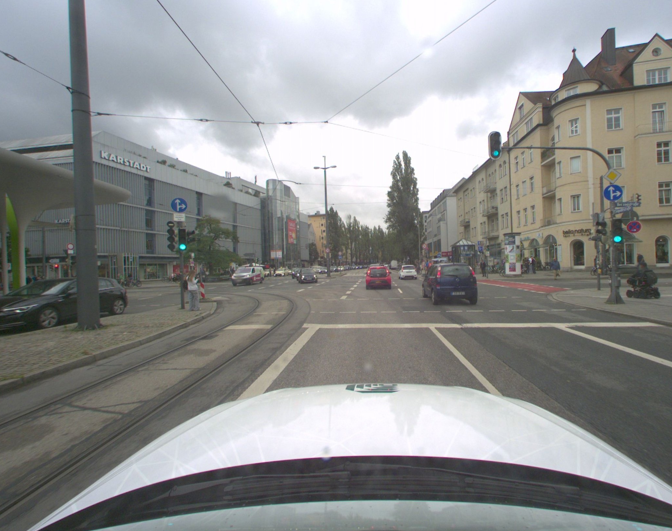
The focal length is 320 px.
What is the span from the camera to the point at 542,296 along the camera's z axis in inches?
520

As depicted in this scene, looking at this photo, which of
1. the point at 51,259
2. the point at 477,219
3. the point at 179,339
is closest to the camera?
the point at 179,339

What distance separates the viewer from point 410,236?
76458 millimetres

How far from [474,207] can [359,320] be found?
58.9m

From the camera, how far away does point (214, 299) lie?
58.5 feet

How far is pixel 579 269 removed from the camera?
2934 centimetres

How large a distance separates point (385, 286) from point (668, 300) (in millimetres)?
12789

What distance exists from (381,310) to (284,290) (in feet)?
40.8

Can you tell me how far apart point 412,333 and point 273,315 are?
16.6ft

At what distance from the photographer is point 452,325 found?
25.2 feet

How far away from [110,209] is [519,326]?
58.8m

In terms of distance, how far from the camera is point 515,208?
42500 millimetres

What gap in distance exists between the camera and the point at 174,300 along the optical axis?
18485 mm

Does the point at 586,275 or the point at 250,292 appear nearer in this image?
the point at 250,292

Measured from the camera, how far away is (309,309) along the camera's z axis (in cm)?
1114

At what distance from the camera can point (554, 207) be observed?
1368 inches

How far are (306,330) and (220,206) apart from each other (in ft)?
236

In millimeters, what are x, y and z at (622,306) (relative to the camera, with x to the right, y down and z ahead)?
(9627, 1370, 9654)

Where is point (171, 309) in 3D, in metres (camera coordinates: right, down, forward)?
(-6.39, 1.72, 13.20)

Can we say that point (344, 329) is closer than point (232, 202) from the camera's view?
Yes

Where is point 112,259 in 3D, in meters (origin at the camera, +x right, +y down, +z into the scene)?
(-30.81, -0.85, 47.61)

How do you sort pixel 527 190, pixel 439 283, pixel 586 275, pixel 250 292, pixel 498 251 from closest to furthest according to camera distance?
pixel 439 283 < pixel 250 292 < pixel 586 275 < pixel 527 190 < pixel 498 251

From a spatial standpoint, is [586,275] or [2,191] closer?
[2,191]
